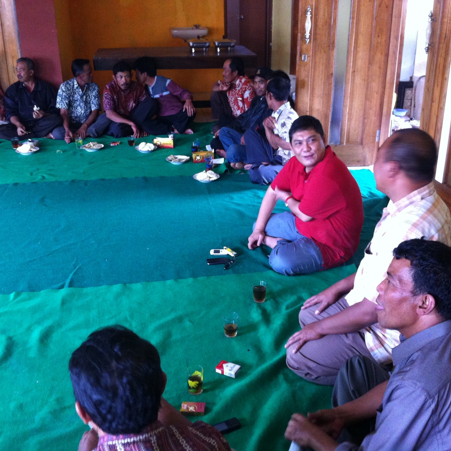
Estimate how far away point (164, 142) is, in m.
5.685
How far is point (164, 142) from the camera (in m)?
5.685
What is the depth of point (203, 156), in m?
5.235
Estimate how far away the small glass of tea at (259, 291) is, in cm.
299.9
